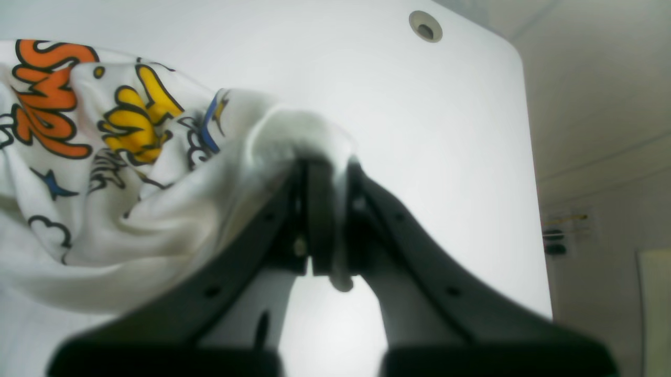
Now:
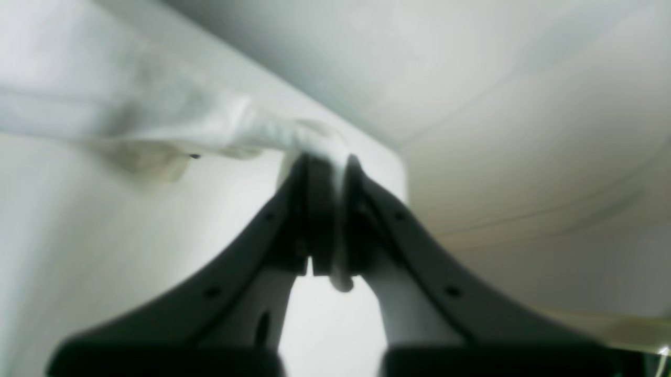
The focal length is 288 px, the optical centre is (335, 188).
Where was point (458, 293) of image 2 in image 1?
on the gripper
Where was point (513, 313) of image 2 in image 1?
on the gripper
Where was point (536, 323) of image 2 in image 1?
on the gripper
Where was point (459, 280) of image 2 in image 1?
on the gripper
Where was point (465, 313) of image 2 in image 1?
on the gripper
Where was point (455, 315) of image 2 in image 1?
on the gripper
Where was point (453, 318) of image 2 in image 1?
on the gripper
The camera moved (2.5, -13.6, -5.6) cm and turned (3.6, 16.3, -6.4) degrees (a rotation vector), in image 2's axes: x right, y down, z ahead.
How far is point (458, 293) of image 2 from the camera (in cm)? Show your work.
Match in image 1: it moves with the camera, so can't triangulate
Depth: about 5.8 cm
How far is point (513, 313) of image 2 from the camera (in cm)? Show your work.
Match in image 1: it moves with the camera, so can't triangulate
Depth: about 5.2 cm
